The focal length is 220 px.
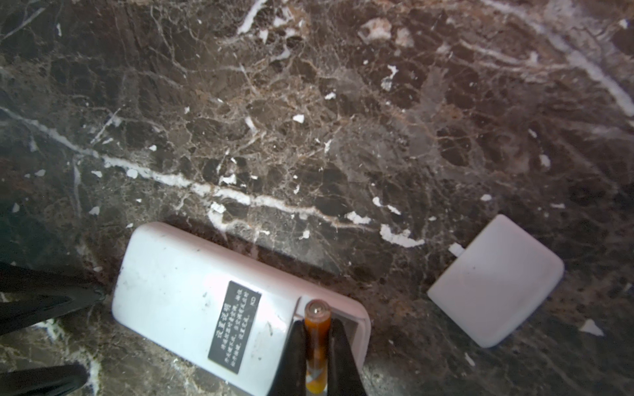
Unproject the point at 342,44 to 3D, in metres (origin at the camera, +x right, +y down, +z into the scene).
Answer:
(0.016, -0.082, 0.120)

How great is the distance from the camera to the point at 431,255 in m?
0.108

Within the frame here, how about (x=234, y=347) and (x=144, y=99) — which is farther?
(x=144, y=99)

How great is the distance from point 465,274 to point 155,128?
0.619 feet

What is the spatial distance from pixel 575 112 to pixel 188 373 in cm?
23.3

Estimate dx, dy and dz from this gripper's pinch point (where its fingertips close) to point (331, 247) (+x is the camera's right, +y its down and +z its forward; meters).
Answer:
(0.010, -0.030, 0.023)

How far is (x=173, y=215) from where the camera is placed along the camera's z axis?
0.443 feet

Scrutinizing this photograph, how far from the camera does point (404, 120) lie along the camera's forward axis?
113mm

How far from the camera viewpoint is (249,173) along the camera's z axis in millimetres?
127

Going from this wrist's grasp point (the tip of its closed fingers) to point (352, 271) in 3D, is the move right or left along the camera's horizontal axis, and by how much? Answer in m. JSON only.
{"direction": "right", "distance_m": 0.021}

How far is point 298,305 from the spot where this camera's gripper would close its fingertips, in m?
0.012

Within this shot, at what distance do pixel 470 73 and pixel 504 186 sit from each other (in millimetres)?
54

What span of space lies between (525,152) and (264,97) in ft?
0.439

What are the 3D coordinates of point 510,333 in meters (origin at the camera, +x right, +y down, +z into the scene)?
(0.090, 0.054, 0.101)

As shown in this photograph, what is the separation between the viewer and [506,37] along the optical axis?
10.6 cm

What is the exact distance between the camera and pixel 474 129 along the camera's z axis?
4.21 inches

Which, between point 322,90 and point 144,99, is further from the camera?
point 144,99

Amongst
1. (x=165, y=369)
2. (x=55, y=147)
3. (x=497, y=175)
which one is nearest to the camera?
(x=497, y=175)

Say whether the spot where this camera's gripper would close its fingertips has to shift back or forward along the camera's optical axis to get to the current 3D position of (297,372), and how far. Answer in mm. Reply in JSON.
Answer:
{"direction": "back", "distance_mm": 30}

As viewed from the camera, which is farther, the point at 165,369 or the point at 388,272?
the point at 165,369

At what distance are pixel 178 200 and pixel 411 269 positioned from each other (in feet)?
0.447

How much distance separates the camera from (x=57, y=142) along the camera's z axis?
153 millimetres

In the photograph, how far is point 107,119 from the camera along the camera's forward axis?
14.7cm

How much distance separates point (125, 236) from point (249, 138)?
0.326 ft

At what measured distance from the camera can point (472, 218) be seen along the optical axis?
0.346ft

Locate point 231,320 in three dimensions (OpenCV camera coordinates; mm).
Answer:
(-39, 52, 106)

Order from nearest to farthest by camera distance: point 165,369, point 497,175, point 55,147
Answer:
1. point 497,175
2. point 165,369
3. point 55,147
